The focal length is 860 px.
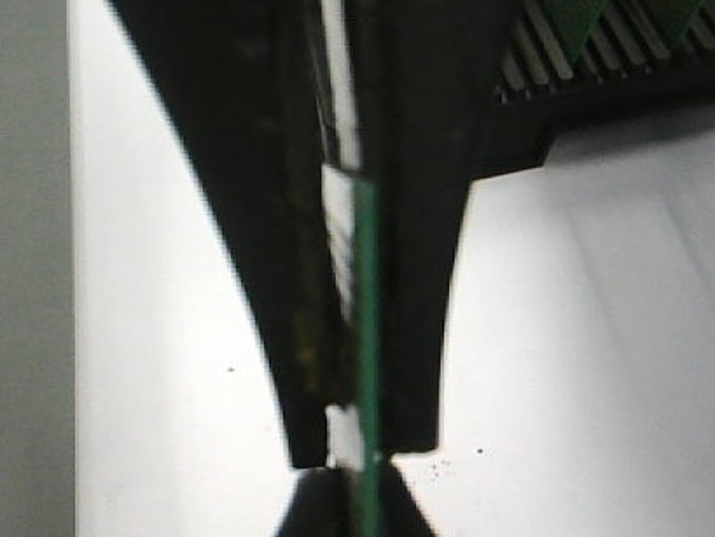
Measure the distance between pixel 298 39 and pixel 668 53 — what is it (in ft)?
0.96

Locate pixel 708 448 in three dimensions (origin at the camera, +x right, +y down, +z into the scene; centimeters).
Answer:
(11.6, 6.0, 28.8)

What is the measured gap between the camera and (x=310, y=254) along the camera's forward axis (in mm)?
86

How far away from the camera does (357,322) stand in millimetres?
88

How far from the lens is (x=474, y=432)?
0.974ft

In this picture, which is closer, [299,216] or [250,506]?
[299,216]

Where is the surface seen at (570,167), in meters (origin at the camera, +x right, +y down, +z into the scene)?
(0.087, -0.041, 0.357)

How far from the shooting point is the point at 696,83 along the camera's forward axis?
1.141 ft

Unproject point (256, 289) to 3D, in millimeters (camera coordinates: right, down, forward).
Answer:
(-11, 2, 89)

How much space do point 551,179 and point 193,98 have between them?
0.952 ft

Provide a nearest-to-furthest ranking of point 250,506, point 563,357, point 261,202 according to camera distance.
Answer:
point 261,202 < point 250,506 < point 563,357

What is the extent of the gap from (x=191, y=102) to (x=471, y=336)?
246 mm

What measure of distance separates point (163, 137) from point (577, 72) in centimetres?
17.7

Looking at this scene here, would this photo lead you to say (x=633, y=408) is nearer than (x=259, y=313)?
No

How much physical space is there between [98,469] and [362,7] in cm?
25.3

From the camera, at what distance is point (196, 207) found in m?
0.36

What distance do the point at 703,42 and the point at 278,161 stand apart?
0.30m

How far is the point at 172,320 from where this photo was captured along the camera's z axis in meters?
0.33

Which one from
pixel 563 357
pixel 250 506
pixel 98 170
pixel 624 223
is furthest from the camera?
pixel 98 170

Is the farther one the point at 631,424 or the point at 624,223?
the point at 624,223

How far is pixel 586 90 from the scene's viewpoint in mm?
339

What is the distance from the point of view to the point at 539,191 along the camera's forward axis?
352 millimetres

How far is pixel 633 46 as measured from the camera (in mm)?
343
